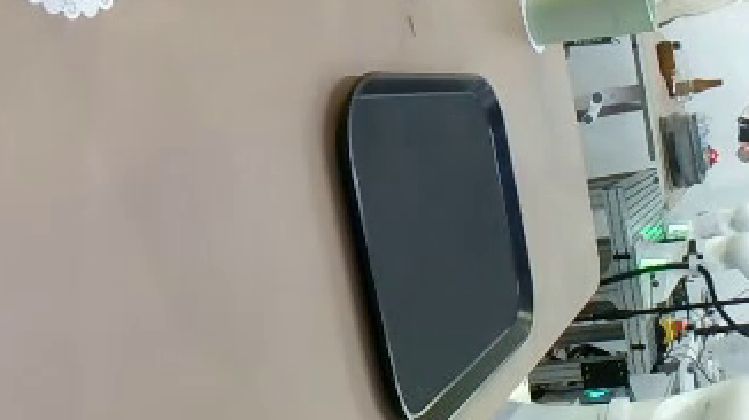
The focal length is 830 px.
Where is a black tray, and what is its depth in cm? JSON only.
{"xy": [423, 141], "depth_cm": 70.5}
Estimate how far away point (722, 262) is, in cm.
275.9
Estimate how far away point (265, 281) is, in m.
0.46
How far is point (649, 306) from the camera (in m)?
2.67
